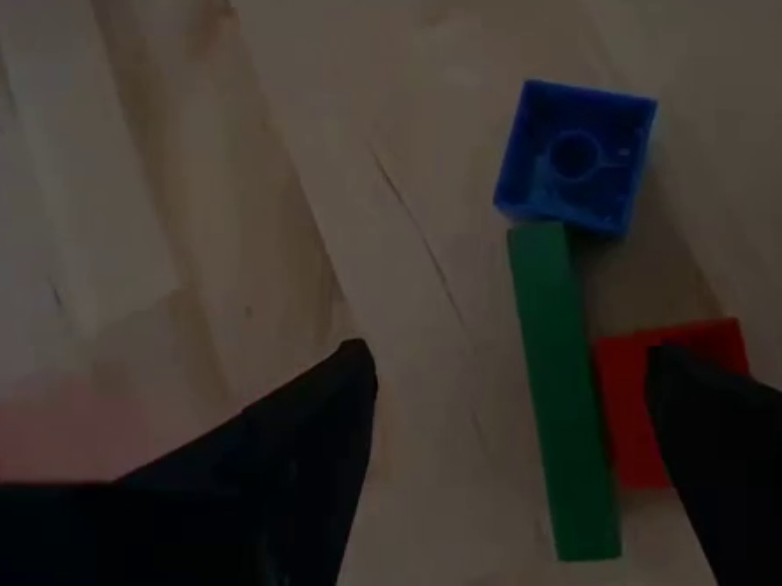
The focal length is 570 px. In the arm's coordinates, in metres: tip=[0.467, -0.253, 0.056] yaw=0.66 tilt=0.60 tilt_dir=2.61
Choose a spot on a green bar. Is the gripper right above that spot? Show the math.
Green bar: at (565, 392)
Going straight down, the gripper lands at: (535, 375)
Offset right in the image ≈ 0.007 m
Offset up in the image ≈ -0.004 m
Image right, in the arm's axes = (cos(yaw), sin(yaw)) = (cos(0.66), sin(0.66)) = (0.790, 0.613)
Image up, in the arm's axes = (-sin(yaw), cos(yaw)) = (-0.613, 0.790)
Move = offset right × image right + offset up × image up = 0.007 × (0.790, 0.613) + (-0.004) × (-0.613, 0.790) = (0.008, 0.001) m
Goal = tip + move = (0.467, -0.253) + (0.008, 0.001) = (0.475, -0.252) m
Length of the move = √(0.008² + 0.001²) = 0.008 m
Lined up (within 0.02 m)? 0.008 < 0.02, so yes
